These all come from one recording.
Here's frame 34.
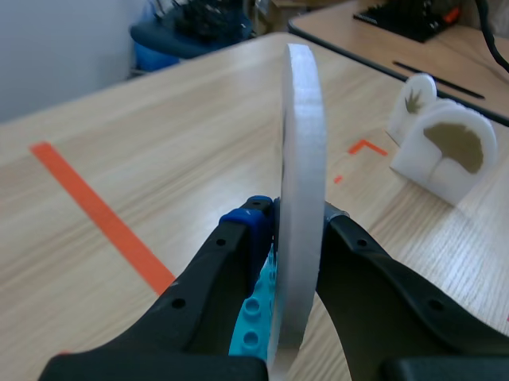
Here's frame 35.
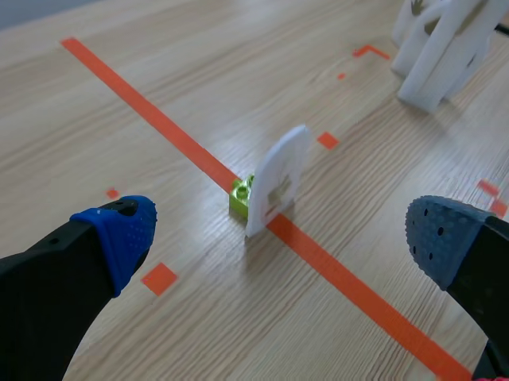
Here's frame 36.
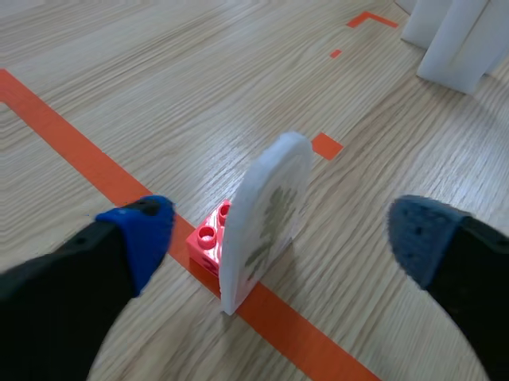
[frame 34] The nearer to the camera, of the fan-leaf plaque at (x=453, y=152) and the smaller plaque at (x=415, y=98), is the fan-leaf plaque.
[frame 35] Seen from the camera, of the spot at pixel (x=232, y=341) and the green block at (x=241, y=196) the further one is the green block at (x=241, y=196).
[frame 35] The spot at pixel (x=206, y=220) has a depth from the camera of 27 centimetres.
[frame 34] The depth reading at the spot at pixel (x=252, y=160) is 37 centimetres.
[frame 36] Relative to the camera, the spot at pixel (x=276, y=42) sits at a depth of 29 centimetres.
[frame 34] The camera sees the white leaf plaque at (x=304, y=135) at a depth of 8 centimetres.
